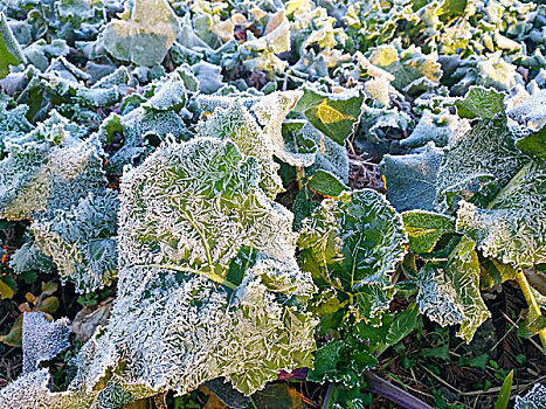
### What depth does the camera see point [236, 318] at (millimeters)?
About 605 millimeters.

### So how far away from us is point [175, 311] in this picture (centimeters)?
59.4 centimeters from the camera.

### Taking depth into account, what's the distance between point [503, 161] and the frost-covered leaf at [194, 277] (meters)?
It comes to 0.272 meters.

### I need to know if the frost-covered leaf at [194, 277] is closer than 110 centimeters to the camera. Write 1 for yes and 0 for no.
1

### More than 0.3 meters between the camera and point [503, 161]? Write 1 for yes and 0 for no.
1

